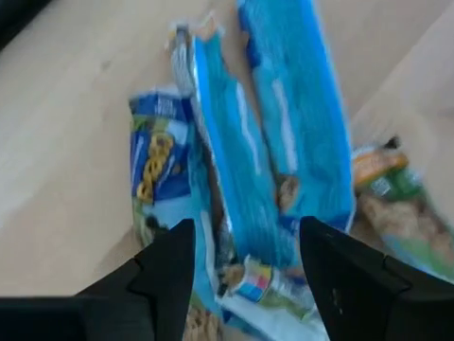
How far in front of the end effector tip, along its axis, is the bright blue bar at pixel column 229, row 203? Reply in plain English. Answer: I'd say 21 mm.
If I wanted my jaws lined up with the bright blue bar at pixel column 229, row 203, how far would I slide sideways? Reply in plain English. Answer: It's 5 mm to the left.
